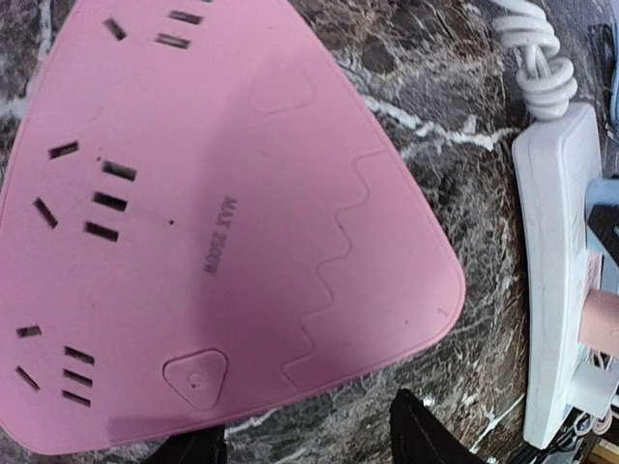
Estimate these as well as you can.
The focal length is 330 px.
Input: Question for the scene: gripper goes 8 centimetres ahead in its facing direction — is the white power strip located at (557,163) still beyond it?
A: No B: Yes
Output: A
Input: Should the hand be moved left or right to match up with the white power strip located at (557,163)?
A: right B: left
Output: A
Input: how far is the white power strip located at (557,163) off the gripper line vertically in the hand cam
A: down by 6.8 centimetres B: up by 6.8 centimetres
Output: B
